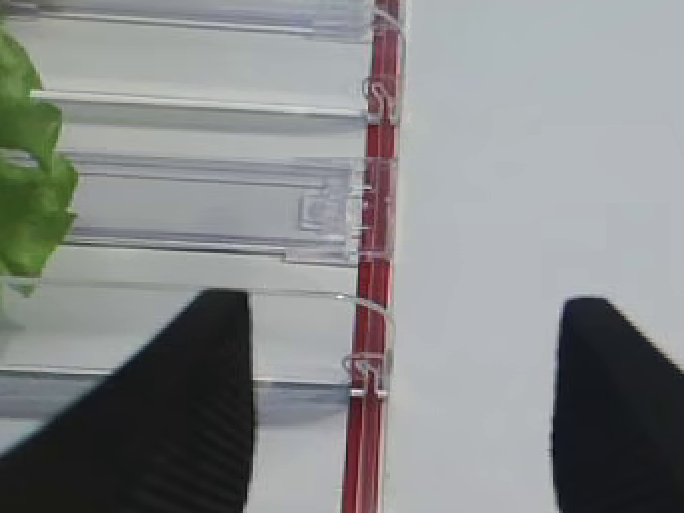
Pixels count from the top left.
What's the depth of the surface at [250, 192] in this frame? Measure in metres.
0.341 m
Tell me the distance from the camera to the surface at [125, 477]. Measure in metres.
0.079 m
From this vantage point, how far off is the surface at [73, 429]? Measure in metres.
0.088 m
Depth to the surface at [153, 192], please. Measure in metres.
0.341 m
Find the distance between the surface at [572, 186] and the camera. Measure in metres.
0.345 m
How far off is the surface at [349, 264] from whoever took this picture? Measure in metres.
0.327 m
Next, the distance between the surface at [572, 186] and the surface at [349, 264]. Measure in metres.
0.086 m
